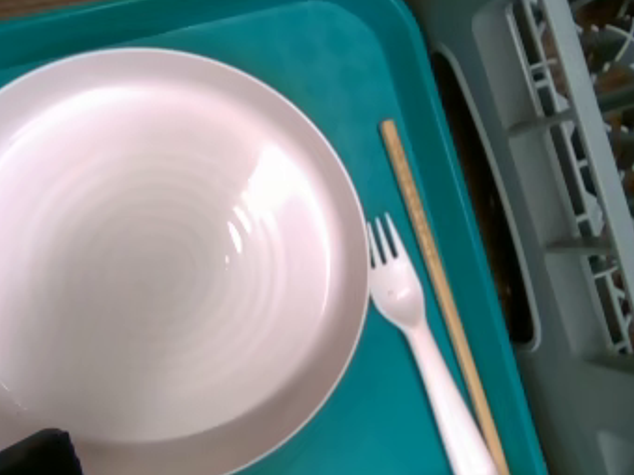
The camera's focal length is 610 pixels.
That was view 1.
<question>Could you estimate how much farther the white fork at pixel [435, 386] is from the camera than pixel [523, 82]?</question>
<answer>Estimated 5.0 centimetres.</answer>
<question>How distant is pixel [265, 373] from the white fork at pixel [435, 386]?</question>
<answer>Roughly 8.3 centimetres in a straight line.</answer>
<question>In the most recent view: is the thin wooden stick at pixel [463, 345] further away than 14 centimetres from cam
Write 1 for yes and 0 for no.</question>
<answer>1</answer>
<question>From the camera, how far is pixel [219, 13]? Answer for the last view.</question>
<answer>That's 28.1 centimetres.</answer>
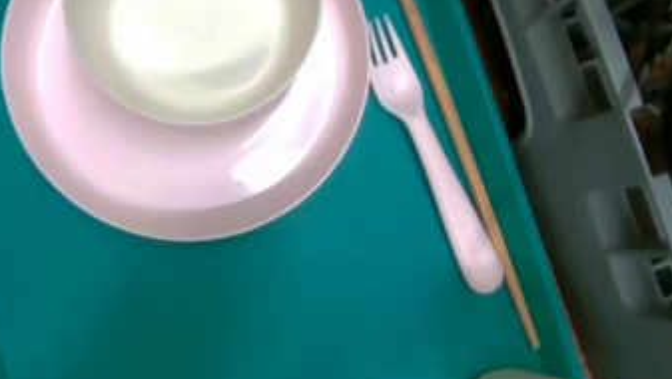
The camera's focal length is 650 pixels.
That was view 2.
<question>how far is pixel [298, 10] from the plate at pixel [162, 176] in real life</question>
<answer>About 11.3 centimetres apart.</answer>
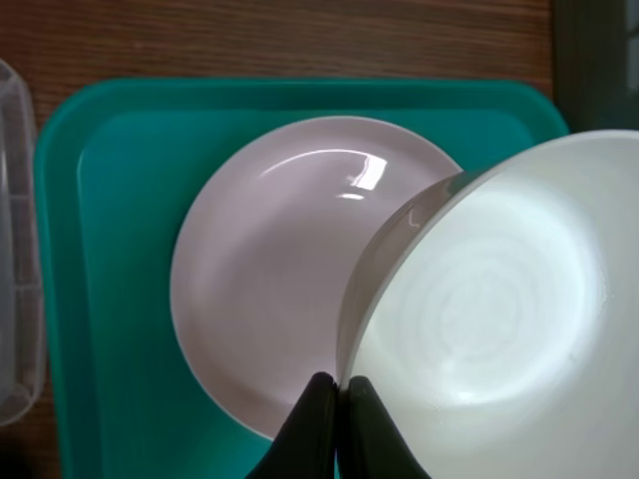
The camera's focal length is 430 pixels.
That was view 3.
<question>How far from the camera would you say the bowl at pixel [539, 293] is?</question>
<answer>13.6 centimetres or so.</answer>
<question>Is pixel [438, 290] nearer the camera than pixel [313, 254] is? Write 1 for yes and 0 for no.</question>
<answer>1</answer>
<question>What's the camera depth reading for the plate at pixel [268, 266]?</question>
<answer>Estimated at 24.6 centimetres.</answer>
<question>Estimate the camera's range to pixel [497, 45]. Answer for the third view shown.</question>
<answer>26.4 centimetres from the camera.</answer>
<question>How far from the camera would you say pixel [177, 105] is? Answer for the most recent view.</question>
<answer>Somewhere near 23.8 centimetres.</answer>
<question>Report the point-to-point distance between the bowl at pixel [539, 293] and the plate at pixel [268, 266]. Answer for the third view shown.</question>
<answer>Around 14.9 centimetres, point to point.</answer>
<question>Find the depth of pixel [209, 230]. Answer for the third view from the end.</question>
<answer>Roughly 27.8 centimetres.</answer>
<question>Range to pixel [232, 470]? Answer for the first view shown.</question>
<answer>Somewhere near 26.2 centimetres.</answer>
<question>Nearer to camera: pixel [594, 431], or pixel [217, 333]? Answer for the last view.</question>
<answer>That would be pixel [594, 431].</answer>
